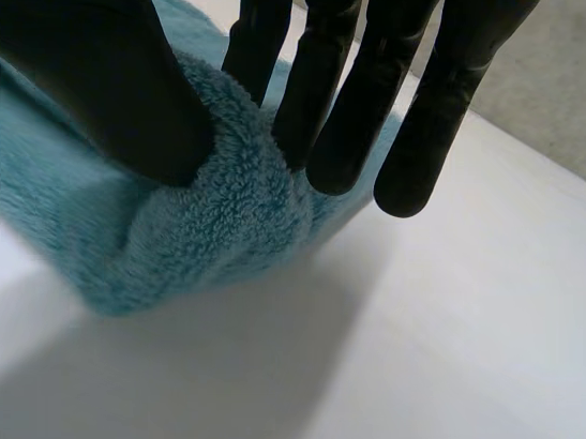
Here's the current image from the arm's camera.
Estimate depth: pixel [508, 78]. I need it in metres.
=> Approximately 0.60 metres.
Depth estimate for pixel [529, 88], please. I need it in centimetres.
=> Maybe 59 centimetres.
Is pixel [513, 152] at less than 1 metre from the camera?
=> Yes.
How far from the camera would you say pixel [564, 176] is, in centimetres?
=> Depth: 57 centimetres.
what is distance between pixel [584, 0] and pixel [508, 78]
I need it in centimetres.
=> It comes to 12 centimetres.
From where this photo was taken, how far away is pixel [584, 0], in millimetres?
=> 530 millimetres.
